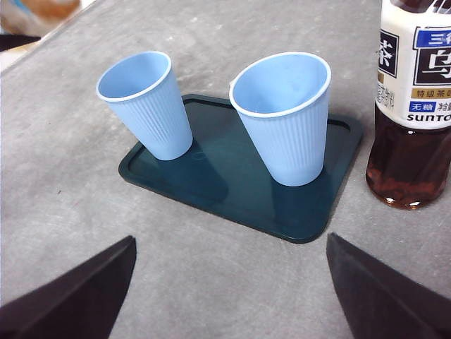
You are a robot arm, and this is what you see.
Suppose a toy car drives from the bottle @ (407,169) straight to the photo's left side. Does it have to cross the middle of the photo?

Yes.

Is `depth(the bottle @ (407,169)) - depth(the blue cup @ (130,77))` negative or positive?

Negative.

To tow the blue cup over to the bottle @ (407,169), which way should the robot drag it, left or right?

Right.

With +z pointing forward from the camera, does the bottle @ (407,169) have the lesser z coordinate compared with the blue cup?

Yes.

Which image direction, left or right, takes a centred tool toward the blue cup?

Left.

